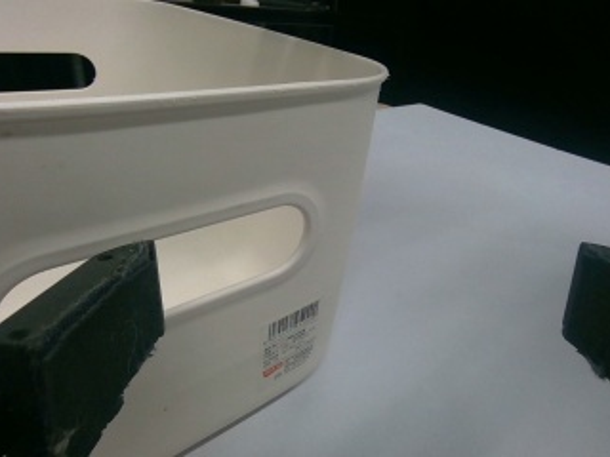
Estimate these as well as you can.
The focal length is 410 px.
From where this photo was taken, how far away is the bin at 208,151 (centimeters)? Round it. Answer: Close to 11 centimeters.
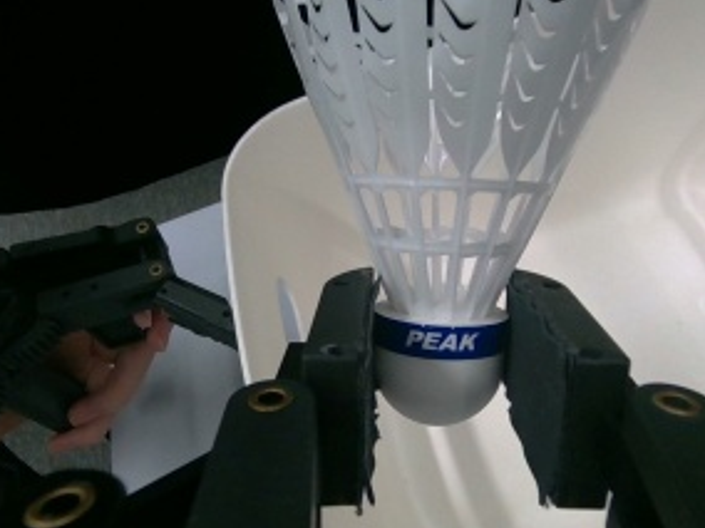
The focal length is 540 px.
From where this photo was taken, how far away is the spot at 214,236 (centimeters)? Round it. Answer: Close to 37 centimeters.
